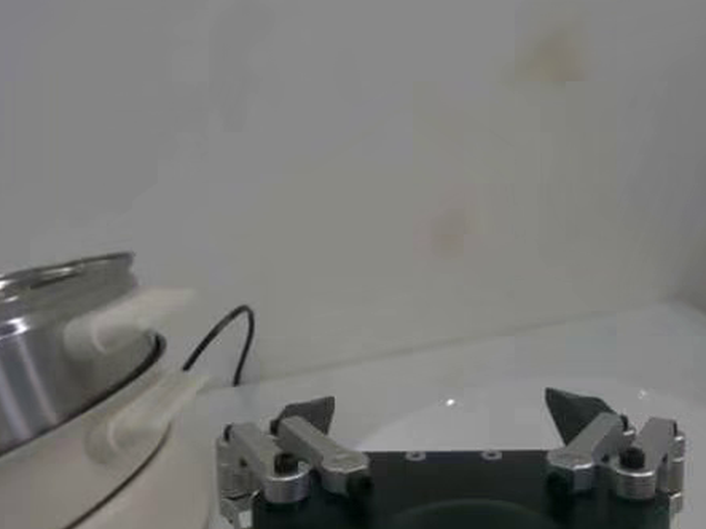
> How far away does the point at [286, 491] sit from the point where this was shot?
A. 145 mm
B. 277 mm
A
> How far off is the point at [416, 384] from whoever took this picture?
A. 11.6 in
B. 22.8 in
B
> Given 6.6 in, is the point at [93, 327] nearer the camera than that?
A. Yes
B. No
B
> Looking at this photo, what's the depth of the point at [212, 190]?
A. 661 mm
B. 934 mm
A
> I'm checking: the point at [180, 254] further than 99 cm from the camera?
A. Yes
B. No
B
